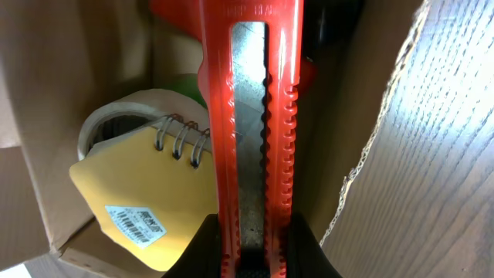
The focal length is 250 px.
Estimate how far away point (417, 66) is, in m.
0.15
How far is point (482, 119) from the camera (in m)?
0.15
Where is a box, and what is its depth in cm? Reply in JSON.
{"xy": [89, 51], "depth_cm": 13.8}
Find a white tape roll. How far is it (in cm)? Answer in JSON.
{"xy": [151, 103], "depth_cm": 12.2}
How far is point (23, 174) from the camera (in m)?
0.21
